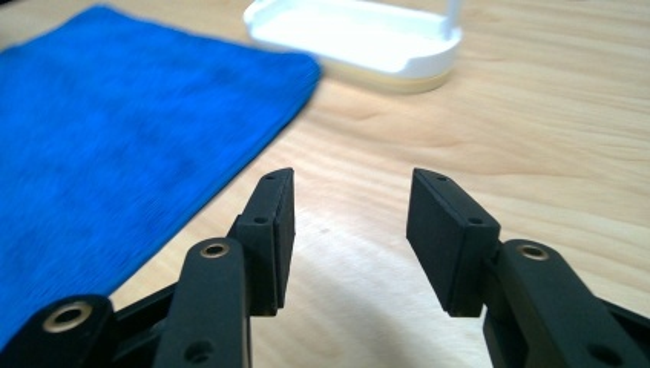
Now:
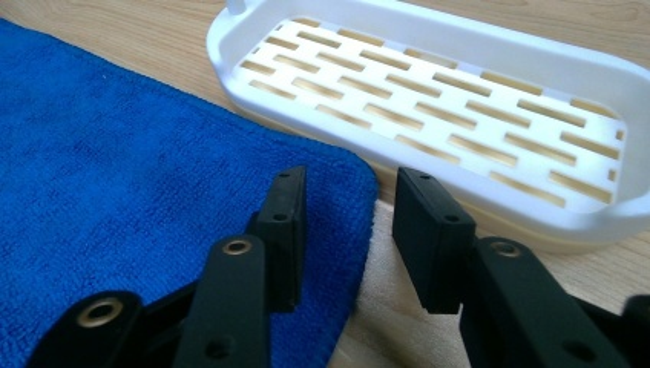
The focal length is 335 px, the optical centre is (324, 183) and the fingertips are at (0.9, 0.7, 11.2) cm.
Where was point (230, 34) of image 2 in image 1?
[257, 11]
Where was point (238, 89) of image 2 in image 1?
[258, 34]
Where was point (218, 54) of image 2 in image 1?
[251, 18]
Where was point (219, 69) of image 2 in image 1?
[250, 25]
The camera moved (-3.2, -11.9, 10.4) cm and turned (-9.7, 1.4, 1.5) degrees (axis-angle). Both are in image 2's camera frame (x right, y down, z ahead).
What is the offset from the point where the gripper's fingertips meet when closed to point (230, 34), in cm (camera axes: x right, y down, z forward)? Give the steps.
Same point in image 1: (257, 11)
Lens distortion: small
With the camera's turn undone = (257, 11) rotated by (9.7, -1.4, -1.5) degrees = (235, -67)
Shift in y = -67 - 34 = -101 px
Pixels from centre = -67 - 183 = -250 px
Depth = (focal length × move down - pixels from centre × move ahead) / shift = (335 × (-11.9) - (-250) × 10.4) / (-101) = (-3986.5 - (-2600)) / (-101) = -1386.5 / (-101) = 13.7 cm
Right of the camera = (x - centre x) × depth / focal length = (230 - 324) × 13.7 / 335 = -3.8 cm
Down from the camera = (y - centre y) × depth / focal length = (34 - 183) × 13.7 / 335 = -6.1 cm
Offset = (right, down, depth) - fingertips = (-3.8, -6.1, 13.7) - (0.9, 0.7, 11.2) = (-4.7, -6.8, 2.5) cm
Between the fingers? no
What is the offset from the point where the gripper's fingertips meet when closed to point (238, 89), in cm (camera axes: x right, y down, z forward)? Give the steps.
Same point in image 1: (258, 34)
Lens distortion: small
With the camera's turn undone = (258, 34) rotated by (9.7, -1.4, -1.5) degrees = (237, -39)
Shift in y = -39 - 89 = -128 px
Pixels from centre = -39 - 183 = -222 px
Depth = (focal length × move down - pixels from centre × move ahead) / shift = (335 × (-11.9) - (-222) × 10.4) / (-128) = (-3986.5 - (-2308.8)) / (-128) = -1677.7 / (-128) = 13.1 cm
Right of the camera = (x - centre x) × depth / focal length = (238 - 324) × 13.1 / 335 = -3.4 cm
Down from the camera = (y - centre y) × depth / focal length = (89 - 183) × 13.1 / 335 = -3.7 cm
Offset = (right, down, depth) - fingertips = (-3.4, -3.7, 13.1) - (0.9, 0.7, 11.2) = (-4.3, -4.4, 1.9) cm
Between the fingers? no
